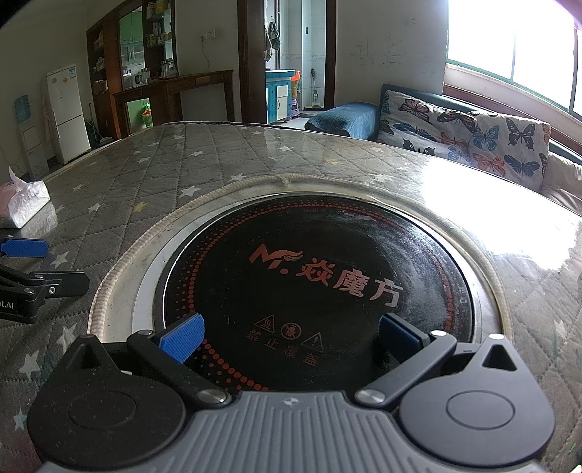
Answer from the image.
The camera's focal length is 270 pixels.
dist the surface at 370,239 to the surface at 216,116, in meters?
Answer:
Around 2.57 meters, point to point.
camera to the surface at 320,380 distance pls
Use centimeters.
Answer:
Around 13 centimeters.
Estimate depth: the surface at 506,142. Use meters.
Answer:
1.14 meters, roughly.
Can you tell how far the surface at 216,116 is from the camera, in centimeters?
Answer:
I'd estimate 229 centimeters.
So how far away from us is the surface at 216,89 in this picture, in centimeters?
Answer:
Depth: 210 centimeters.
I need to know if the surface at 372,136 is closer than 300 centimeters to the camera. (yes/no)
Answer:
Yes.
